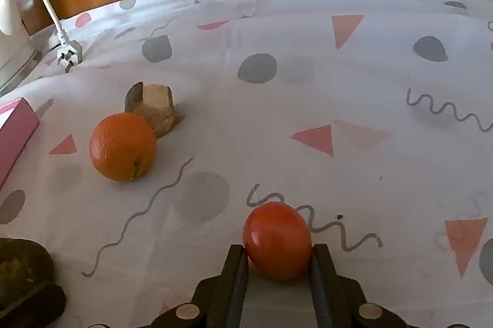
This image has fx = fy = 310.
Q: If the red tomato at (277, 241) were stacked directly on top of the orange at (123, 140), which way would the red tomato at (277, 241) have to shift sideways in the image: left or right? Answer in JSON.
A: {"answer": "left"}
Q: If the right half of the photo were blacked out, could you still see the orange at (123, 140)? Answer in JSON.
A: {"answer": "yes"}
